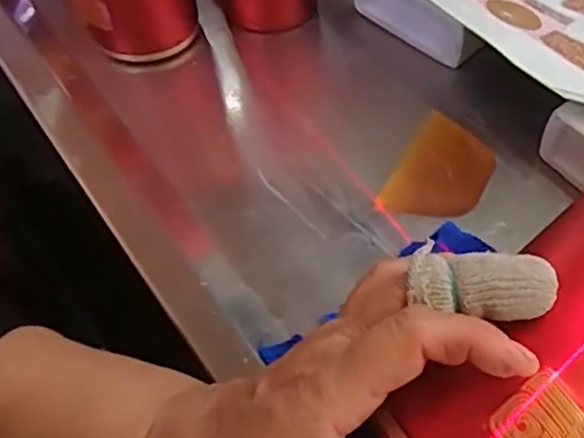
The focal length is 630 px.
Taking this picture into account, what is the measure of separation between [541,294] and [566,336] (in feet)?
0.067

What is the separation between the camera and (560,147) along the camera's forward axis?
386 mm

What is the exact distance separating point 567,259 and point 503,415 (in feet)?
0.232

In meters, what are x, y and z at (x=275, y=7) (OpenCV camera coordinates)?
(-0.009, -0.161, 0.482)

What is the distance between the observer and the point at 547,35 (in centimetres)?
39.2

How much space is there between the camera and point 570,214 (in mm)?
257

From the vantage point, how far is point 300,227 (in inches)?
15.62

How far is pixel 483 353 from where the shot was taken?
205 millimetres

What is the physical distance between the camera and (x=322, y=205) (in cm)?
40.0

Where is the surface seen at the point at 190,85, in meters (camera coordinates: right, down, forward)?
(-0.074, -0.105, 0.515)

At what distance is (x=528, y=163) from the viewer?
40.8cm

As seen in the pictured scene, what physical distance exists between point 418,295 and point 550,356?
0.174ft

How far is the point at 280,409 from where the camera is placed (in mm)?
222

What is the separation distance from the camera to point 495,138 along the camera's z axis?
41.3 centimetres

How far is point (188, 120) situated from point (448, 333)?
0.382 metres

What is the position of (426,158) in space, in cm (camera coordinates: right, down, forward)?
(9.0, -4.0, 40.7)

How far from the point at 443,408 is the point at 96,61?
1.207 feet
